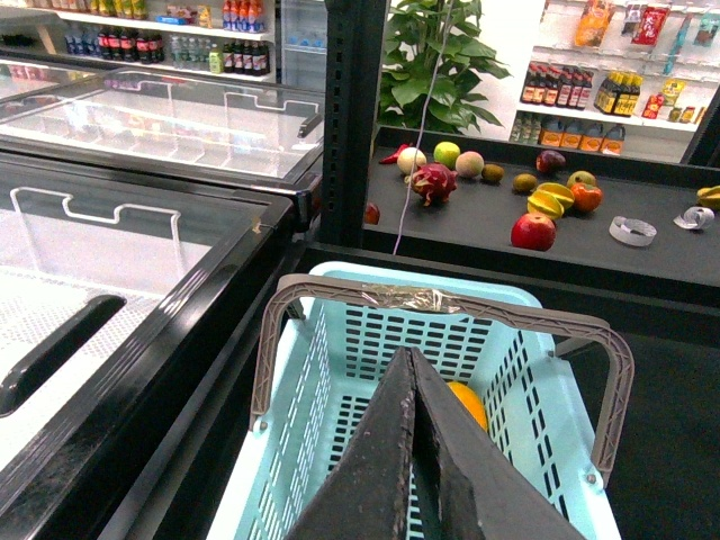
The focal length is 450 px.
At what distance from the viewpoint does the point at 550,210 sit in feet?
3.834

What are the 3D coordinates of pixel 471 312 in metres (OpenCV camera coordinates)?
(0.084, 0.027, 0.335)

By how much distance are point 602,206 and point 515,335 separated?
966mm

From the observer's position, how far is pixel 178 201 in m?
0.813

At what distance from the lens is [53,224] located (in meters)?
0.836

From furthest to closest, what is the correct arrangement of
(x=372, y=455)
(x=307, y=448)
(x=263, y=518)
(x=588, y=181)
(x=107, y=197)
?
(x=588, y=181)
(x=107, y=197)
(x=307, y=448)
(x=263, y=518)
(x=372, y=455)

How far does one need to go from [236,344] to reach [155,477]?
0.695ft

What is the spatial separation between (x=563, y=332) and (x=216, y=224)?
2.084 feet

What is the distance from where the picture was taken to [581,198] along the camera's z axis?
123.6 cm

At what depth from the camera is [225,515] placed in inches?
12.21

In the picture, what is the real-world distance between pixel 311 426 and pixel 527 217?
2.432ft

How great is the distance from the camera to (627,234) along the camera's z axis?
3.732ft

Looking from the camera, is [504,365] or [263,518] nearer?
[263,518]

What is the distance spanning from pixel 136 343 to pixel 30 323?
0.496m

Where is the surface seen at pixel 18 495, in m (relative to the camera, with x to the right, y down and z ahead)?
(-0.259, 0.167, 0.339)

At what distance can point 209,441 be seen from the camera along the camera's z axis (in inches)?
20.22

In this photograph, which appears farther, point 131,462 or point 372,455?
point 131,462

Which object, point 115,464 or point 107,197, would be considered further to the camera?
point 107,197

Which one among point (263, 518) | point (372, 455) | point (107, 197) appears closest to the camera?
point (372, 455)

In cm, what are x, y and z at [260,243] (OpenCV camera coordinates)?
(-15.1, -5.0, 68.4)

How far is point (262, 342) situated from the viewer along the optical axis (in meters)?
0.357

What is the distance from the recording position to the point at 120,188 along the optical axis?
817 mm

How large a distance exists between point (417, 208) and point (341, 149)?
46.9 centimetres
